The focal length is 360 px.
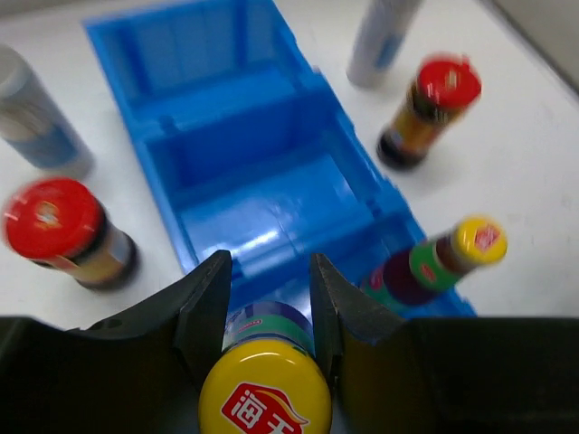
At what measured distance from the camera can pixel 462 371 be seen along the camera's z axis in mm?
31

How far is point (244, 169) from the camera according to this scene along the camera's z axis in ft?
1.438

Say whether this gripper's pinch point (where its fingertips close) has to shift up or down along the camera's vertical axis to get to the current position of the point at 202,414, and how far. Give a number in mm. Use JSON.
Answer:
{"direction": "down", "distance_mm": 30}

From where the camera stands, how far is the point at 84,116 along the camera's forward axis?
0.447 m

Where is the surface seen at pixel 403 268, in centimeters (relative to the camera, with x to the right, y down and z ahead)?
(9.8, 3.9, 28.6)

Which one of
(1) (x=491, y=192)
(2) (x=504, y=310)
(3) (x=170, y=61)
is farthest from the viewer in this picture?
(1) (x=491, y=192)

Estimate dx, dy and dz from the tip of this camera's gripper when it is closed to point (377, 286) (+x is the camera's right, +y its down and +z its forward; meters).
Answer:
(0.093, 0.044, 0.179)

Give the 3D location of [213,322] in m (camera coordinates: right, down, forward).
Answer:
(-0.022, 0.032, 0.111)

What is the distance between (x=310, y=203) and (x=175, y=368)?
1.194 feet

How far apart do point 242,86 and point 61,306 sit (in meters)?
0.346

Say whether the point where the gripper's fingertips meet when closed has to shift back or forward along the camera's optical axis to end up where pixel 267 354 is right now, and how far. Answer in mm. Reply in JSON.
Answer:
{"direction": "back", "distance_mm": 64}

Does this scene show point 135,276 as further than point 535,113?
No

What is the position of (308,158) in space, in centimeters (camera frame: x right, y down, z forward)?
(3.2, -7.9, 45.4)

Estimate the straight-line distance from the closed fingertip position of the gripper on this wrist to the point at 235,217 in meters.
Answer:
0.270

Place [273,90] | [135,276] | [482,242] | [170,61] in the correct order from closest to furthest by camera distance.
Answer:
[482,242] < [273,90] < [135,276] < [170,61]

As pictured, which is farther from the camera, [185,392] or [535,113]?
[535,113]

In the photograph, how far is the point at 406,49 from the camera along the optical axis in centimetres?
55.3

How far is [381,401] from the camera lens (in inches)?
1.93

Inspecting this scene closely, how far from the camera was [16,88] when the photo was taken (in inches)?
11.24

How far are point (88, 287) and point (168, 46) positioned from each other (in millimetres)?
289

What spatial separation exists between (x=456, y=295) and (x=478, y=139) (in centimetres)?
26.2

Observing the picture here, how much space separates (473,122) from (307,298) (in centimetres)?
36.0

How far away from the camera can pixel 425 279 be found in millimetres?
266

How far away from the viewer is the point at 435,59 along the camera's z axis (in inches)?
14.22

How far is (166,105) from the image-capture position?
461 mm

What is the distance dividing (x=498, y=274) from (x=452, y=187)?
12.1 cm

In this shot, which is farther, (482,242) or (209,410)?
(482,242)
